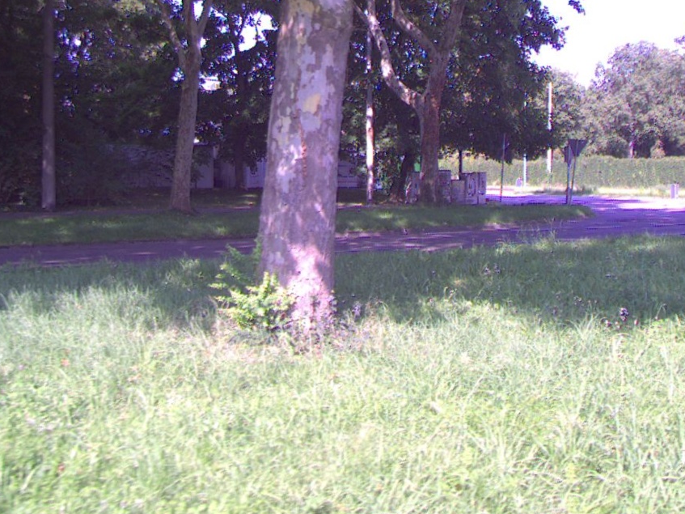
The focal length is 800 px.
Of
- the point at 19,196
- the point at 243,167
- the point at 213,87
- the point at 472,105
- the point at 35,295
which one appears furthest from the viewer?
the point at 243,167

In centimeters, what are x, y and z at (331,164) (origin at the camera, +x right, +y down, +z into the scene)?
(-8, -66, 591)

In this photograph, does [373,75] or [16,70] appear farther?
[373,75]

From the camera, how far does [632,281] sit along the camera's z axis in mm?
8139

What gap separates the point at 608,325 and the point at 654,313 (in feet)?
1.50

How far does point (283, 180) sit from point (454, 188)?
31.0 m

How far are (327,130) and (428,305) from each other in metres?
1.94

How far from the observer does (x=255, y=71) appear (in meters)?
36.4

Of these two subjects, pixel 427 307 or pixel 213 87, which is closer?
pixel 427 307

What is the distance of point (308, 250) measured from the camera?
19.4ft

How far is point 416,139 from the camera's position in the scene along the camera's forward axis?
29.2 m

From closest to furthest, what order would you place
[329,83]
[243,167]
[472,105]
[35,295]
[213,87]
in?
[329,83]
[35,295]
[472,105]
[213,87]
[243,167]

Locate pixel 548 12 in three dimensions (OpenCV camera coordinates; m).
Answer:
(9.33, -10.64, 35.55)

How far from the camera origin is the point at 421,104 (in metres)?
28.8

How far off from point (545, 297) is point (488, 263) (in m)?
1.99

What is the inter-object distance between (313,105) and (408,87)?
2402 cm

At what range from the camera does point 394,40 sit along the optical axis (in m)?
35.1

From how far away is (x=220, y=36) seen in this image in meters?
34.5

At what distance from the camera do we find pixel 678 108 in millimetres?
78498

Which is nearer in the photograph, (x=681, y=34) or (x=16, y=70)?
(x=16, y=70)

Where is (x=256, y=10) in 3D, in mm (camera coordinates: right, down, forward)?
(-4435, -12139, 39938)

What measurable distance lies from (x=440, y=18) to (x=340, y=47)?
28.9m

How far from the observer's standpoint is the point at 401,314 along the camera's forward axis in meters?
6.90
